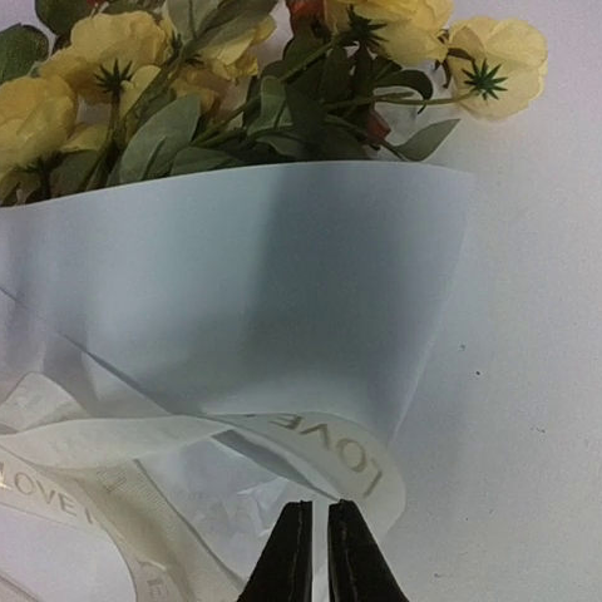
[request] What side-to-side motion aligns the claw with the white paper at pixel (240, 276)?
a) 2.7 cm right
b) 2.7 cm left
[reply] b)
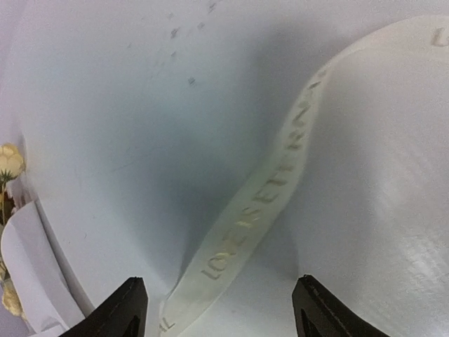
[request] What side-to-side motion aligns the claw with the yellow blossom?
a) 25.4 cm left
b) 25.4 cm right
[reply] a)
